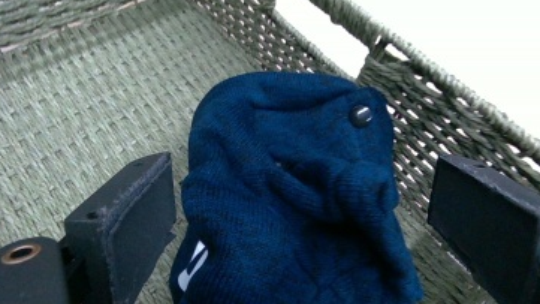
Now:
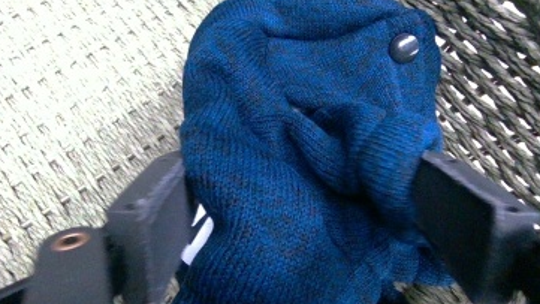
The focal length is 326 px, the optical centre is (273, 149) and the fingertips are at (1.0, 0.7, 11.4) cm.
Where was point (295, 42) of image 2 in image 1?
[276, 113]
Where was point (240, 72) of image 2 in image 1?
[232, 136]
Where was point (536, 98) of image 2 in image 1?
[464, 152]
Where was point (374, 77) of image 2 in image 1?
[338, 138]
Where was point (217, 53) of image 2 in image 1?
[214, 122]
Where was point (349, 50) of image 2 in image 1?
[318, 118]
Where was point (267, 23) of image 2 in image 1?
[253, 98]
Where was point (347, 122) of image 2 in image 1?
[320, 173]
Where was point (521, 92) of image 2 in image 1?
[454, 148]
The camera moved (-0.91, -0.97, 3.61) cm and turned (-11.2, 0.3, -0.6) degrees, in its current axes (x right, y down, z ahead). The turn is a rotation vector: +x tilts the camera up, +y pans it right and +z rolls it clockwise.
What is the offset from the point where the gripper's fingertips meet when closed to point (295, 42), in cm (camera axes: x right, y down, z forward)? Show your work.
Same point in image 1: (276, 113)
Lens distortion: small
With the camera's turn undone = (276, 113) rotated by (11.2, -0.3, 0.6) degrees = (275, 46)
Parallax in x = 275 - 295 = -20 px
Pixels from centre = 275 - 273 = 2 px
Depth = (focal length * move right - pixels from centre * move ahead) / parallax = (326 * (-0.91) - 2 * 3.61) / (-20) = (-296.66 - 7.22) / (-20) = -303.88 / (-20) = 15.2 cm
Right of the camera = (x - centre x) * depth / focal length = (295 - 273) * 15.2 / 326 = 1.0 cm
Down from the camera = (y - centre y) * depth / focal length = (42 - 149) * 15.2 / 326 = -5.0 cm
Offset = (right, down, depth) - fingertips = (1.0, -5.0, 15.2) - (1.0, 0.7, 11.4) = (0.0, -5.7, 3.8) cm
Is that point where the fingertips would close? no
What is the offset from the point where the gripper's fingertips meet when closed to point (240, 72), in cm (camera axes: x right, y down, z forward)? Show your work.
Same point in image 1: (232, 136)
Lens distortion: small, but the parallax is too slight for a reliable depth
Depth: about 12.9 cm
Right of the camera = (x - centre x) * depth / focal length = (240 - 273) * 12.9 / 326 = -1.3 cm
Down from the camera = (y - centre y) * depth / focal length = (72 - 149) * 12.9 / 326 = -3.0 cm
Offset = (right, down, depth) - fingertips = (-1.3, -3.0, 12.9) - (1.0, 0.7, 11.4) = (-2.3, -3.7, 1.5) cm
Is that point where the fingertips would close? no
